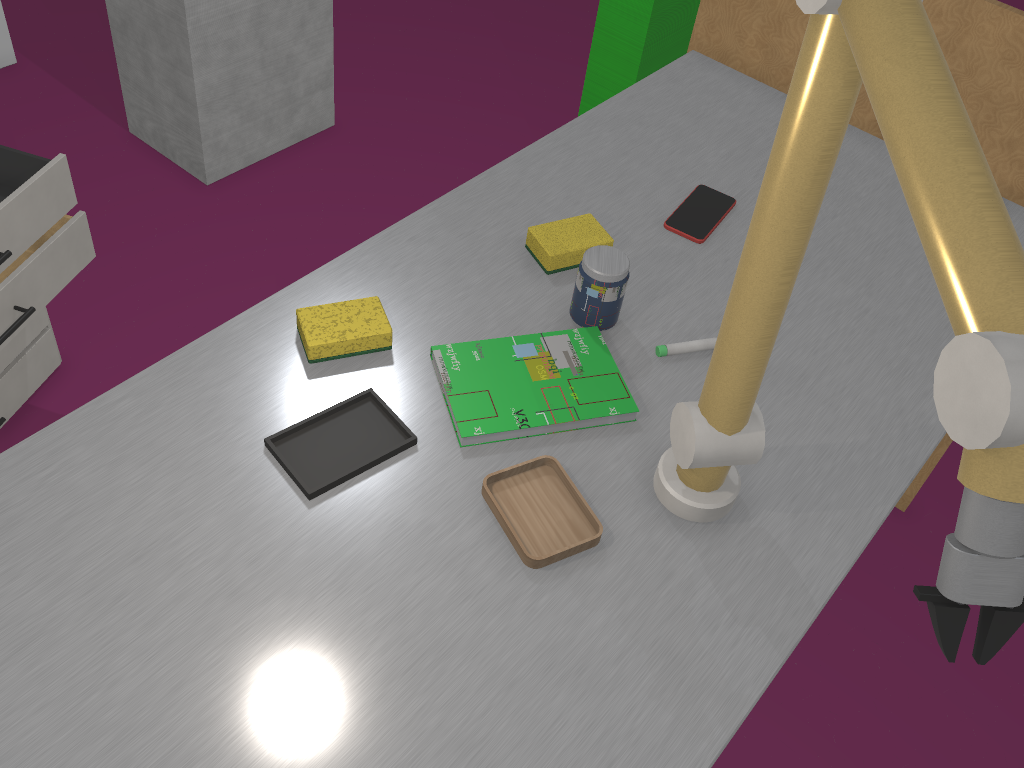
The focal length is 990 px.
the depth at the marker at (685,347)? Approx. 1.37 metres.
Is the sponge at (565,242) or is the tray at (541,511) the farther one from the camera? The sponge.
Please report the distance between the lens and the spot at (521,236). Approx. 1.52 metres.
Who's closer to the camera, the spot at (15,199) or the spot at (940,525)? The spot at (15,199).
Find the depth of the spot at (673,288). Approx. 1.47 metres.
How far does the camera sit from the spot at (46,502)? Approx. 1.09 metres.
